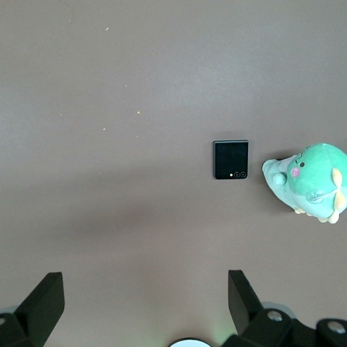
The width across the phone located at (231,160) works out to 72 millimeters.
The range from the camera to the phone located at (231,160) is 601 millimeters.
